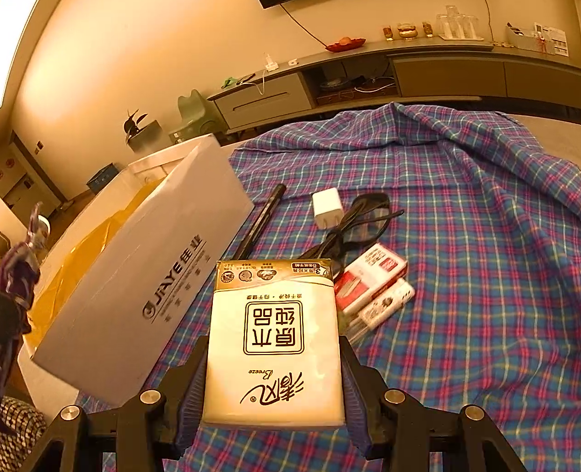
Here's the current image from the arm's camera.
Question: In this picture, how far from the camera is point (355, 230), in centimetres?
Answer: Around 25.8 centimetres.

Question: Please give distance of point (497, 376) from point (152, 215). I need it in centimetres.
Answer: Best guess: 30.4 centimetres.

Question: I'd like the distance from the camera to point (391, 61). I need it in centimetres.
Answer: Somewhere near 110.2 centimetres.

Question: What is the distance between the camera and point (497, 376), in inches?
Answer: The depth is 4.8 inches.

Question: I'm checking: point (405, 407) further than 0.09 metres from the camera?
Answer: no

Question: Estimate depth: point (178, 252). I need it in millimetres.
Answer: Its depth is about 274 millimetres.

